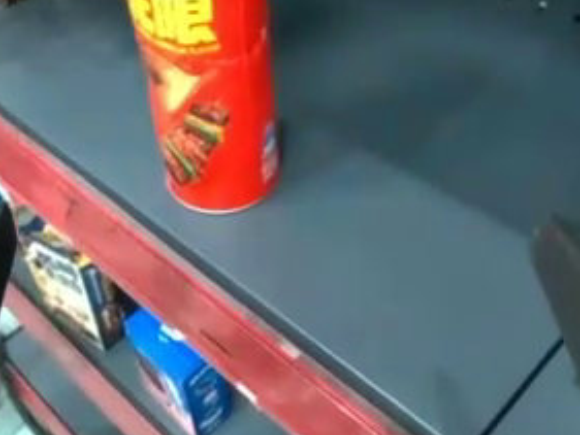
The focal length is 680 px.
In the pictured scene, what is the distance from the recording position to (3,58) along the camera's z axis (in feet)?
1.614

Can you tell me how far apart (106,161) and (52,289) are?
15.23 inches

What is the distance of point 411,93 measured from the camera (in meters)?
0.436

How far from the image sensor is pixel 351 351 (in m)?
0.316

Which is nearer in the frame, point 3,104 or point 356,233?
point 356,233

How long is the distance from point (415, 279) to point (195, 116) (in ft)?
0.445

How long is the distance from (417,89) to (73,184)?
0.731ft

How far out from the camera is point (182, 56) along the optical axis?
11.73 inches

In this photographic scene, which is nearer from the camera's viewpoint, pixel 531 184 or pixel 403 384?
pixel 403 384

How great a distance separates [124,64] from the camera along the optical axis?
1.564 ft

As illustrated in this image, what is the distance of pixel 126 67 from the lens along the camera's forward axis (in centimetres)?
47.5

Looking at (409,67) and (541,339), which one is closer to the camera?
(541,339)

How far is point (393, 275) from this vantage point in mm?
344

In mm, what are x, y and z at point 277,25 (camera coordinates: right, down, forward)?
(-10, -139, 496)

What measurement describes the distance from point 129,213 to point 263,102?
0.367 ft

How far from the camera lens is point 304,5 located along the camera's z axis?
51.1 cm

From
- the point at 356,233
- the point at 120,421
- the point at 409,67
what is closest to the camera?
the point at 356,233

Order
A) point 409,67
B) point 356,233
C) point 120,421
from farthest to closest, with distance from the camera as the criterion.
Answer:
1. point 120,421
2. point 409,67
3. point 356,233

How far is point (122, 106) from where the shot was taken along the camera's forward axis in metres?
0.444

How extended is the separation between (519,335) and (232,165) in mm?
161

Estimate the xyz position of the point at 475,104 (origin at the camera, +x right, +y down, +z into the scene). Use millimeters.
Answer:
(112, -69, 427)

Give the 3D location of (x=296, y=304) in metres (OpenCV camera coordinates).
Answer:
(0.002, 0.043, 0.334)

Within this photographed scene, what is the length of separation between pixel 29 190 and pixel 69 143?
0.152 feet
